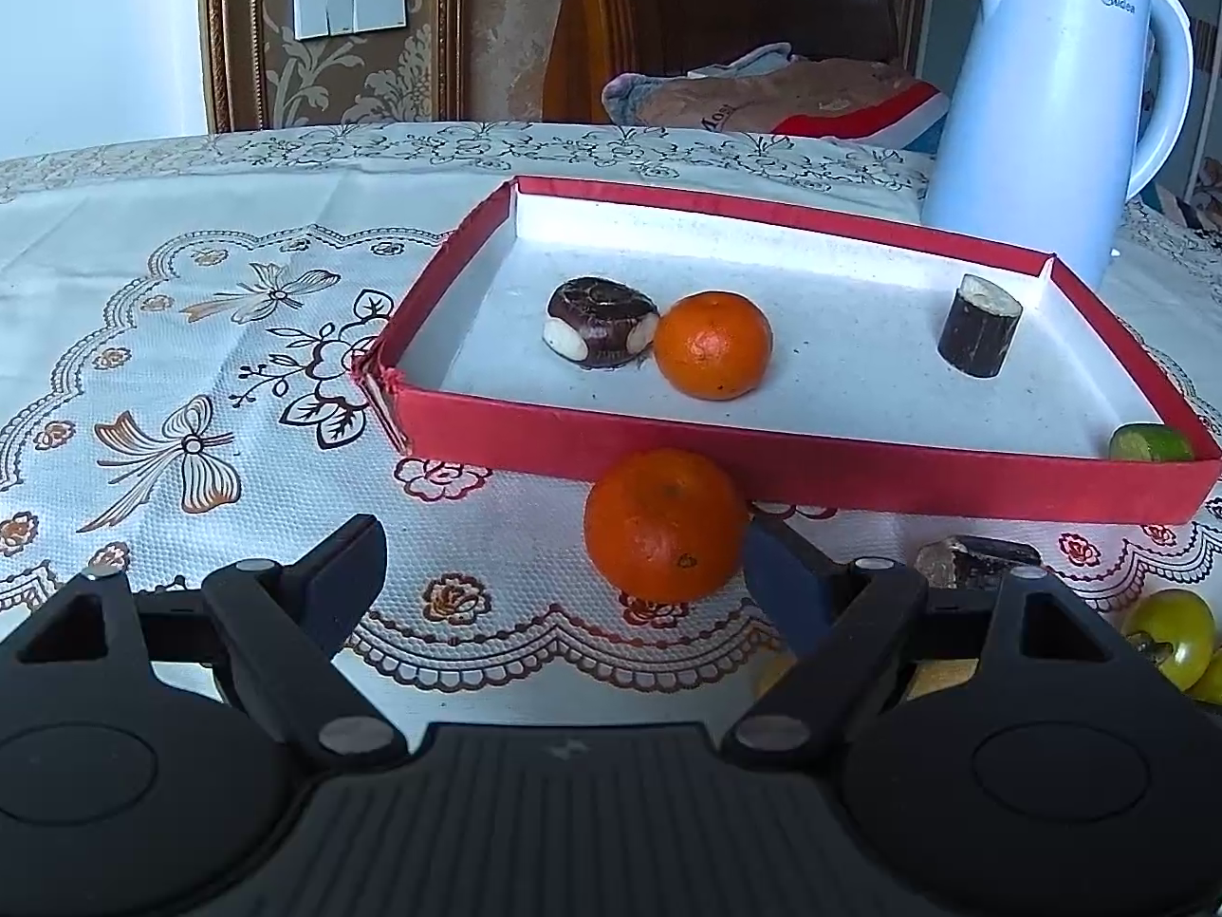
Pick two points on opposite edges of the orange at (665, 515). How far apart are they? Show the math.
Actual size ≈ 4.2 cm
Opposite edges: (647, 603), (680, 450)
Apparent size = sqrt((680 - 647)^2 + (603 - 450)^2) = 157 px
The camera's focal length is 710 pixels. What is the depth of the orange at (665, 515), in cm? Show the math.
Depth = focal length * actual size / apparent size = 710 * 4.2 / 157 = 19.0 cm
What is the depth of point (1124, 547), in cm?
19.5
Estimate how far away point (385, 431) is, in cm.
21.9
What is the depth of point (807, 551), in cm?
11.4
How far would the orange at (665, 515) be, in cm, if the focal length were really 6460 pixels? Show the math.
Depth = focal length * actual size / apparent size = 6460 * 4.2 / 157 = 172.8 cm
